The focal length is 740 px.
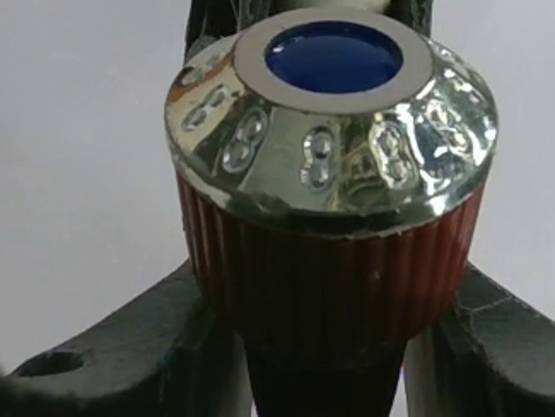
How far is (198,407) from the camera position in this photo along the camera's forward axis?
0.079 m

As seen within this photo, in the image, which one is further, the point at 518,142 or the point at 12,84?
the point at 518,142

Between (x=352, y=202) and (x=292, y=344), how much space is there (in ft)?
0.076

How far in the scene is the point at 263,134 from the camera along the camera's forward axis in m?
0.076

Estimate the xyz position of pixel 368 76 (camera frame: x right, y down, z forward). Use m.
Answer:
(0.011, -0.015, 0.085)

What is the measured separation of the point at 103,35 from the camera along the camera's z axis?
0.799 m

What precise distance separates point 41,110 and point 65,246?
0.148 metres

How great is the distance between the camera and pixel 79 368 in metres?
0.074

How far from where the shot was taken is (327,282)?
79 mm

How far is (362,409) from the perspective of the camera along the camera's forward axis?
0.100 meters

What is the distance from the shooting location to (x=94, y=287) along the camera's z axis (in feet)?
2.721

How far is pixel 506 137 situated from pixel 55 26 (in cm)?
52.8

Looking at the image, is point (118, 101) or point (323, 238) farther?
point (118, 101)

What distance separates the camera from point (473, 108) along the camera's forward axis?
0.083 metres

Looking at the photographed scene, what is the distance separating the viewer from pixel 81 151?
2.656 ft

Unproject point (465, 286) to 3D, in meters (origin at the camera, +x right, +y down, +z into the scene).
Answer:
(0.026, 0.010, 0.100)

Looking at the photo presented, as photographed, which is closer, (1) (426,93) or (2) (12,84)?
(1) (426,93)

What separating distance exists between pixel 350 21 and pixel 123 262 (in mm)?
765

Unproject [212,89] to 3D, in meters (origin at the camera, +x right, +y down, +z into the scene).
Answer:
(-0.007, -0.013, 0.083)

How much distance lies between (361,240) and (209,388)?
2.5cm

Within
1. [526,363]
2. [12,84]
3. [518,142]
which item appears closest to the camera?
[526,363]

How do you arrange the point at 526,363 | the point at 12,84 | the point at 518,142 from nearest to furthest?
1. the point at 526,363
2. the point at 12,84
3. the point at 518,142
